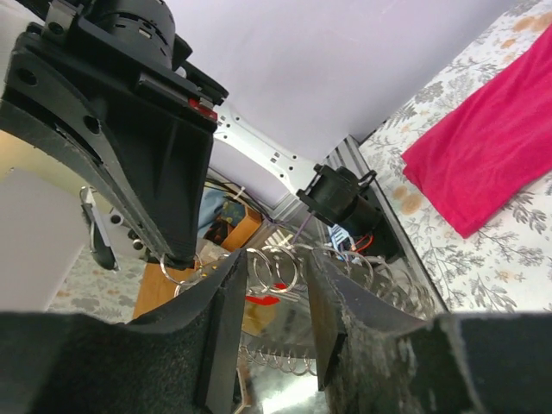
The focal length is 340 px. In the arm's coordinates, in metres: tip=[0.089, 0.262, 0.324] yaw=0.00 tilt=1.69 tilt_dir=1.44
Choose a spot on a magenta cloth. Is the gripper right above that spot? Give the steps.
Magenta cloth: at (489, 147)
Spot straight below the gripper: right of the image
Gap right in the image ≈ 0.098 m, ignoring height (the point only appears left of the landing spot because of the viewpoint)
Gap up in the image ≈ 0.311 m
Image right, in the arm's axes = (cos(yaw), sin(yaw)) = (cos(0.00), sin(0.00)) = (1.000, 0.000)
Image up, in the arm's axes = (-sin(yaw), cos(yaw)) = (0.000, 1.000)
Move = gap right × image right + gap up × image up = 0.098 × (1.000, 0.000) + 0.311 × (0.000, 1.000) = (0.098, 0.311) m
Goal = tip + move = (0.089, 0.262) + (0.098, 0.311) = (0.187, 0.573) m
Distance to move = √(0.098² + 0.311²) = 0.326 m
Lined up (within 0.02 m)? 0.326 ≥ 0.02, so no
